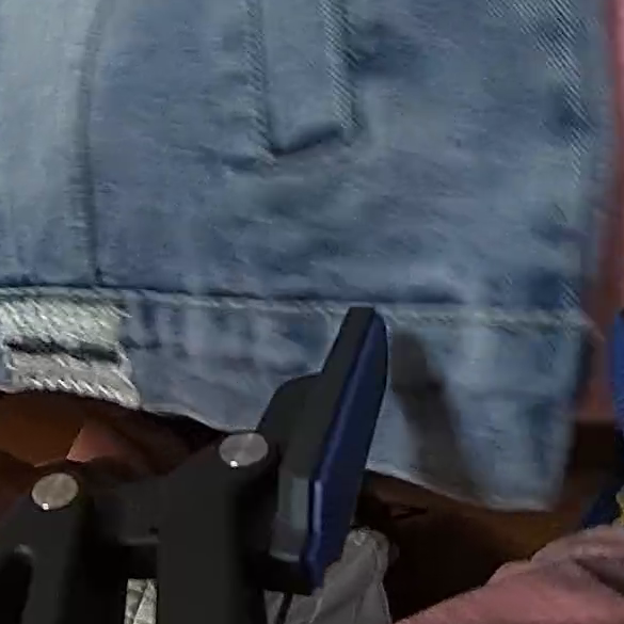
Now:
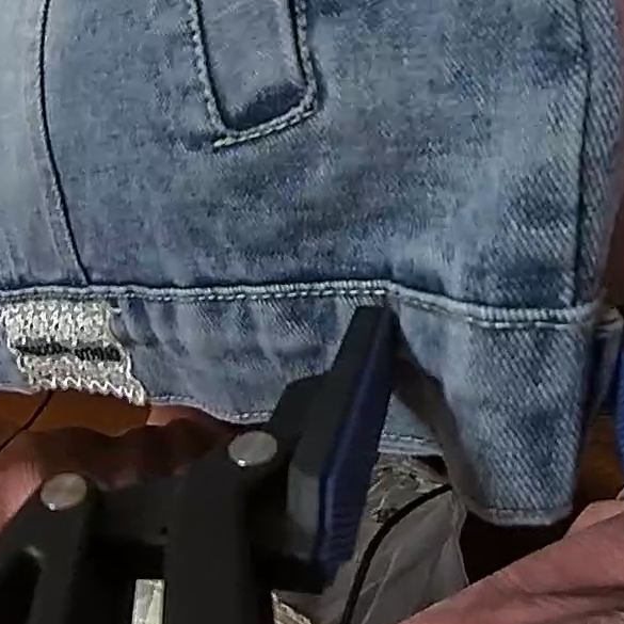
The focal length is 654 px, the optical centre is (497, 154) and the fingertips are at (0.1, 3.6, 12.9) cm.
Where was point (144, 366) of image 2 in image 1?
[141, 369]
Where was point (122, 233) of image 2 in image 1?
[147, 242]
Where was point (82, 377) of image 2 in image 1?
[72, 378]
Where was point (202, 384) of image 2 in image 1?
[195, 390]
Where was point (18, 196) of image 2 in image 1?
[37, 201]
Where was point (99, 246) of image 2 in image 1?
[120, 254]
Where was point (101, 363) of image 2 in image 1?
[97, 364]
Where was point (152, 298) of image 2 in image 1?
[163, 303]
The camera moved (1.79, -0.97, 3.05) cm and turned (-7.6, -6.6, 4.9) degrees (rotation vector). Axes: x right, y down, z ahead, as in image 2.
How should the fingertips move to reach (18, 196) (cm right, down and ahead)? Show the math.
Same point in image 1: (37, 201)
Lens distortion: too large to triangulate
Depth by eye ≈ 15.3 cm
Right of the camera ≈ -14.0 cm
Down from the camera ≈ 1.2 cm
Offset = (right, down, depth) - fingertips = (-14.0, 1.2, 15.3) - (0.1, 3.6, 12.9) = (-14.1, -2.4, 2.4) cm
Between the fingers? no
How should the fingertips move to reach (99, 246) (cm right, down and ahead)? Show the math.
Same point in image 1: (120, 254)
Lens distortion: too large to triangulate
Depth by eye ≈ 14.1 cm
Right of the camera ≈ -10.0 cm
Down from the camera ≈ 2.3 cm
Offset = (right, down, depth) - fingertips = (-10.0, 2.3, 14.1) - (0.1, 3.6, 12.9) = (-10.1, -1.3, 1.2) cm
Between the fingers? no
